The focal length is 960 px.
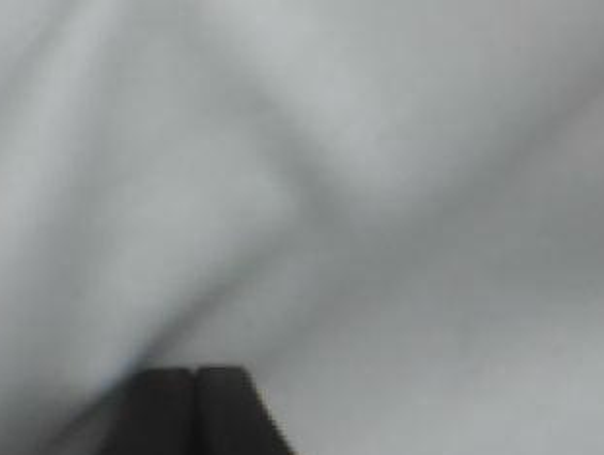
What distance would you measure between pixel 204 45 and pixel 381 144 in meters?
0.03

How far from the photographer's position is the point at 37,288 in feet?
0.39

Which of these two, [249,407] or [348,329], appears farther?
[348,329]

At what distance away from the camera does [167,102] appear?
0.13 metres

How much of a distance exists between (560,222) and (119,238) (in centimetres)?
6.6

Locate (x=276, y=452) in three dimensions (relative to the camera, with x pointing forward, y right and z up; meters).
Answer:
(0.095, -0.003, -0.022)

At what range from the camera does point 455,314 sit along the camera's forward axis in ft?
0.46

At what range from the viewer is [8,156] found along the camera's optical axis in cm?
11.8

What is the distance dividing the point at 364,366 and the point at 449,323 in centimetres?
1.4

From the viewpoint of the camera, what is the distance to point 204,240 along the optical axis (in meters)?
0.13

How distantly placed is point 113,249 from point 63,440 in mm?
25

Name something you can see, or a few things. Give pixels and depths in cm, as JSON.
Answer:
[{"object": "point", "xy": [195, 385], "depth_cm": 11.1}, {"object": "T-shirt", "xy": [350, 59], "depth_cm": 13.5}]

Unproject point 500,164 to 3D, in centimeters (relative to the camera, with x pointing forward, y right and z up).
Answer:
(14.4, 2.8, 0.9)

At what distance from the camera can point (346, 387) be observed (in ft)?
0.44

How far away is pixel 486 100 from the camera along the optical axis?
0.14 meters

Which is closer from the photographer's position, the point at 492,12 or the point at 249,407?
the point at 249,407

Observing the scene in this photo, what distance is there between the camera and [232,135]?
0.425 feet
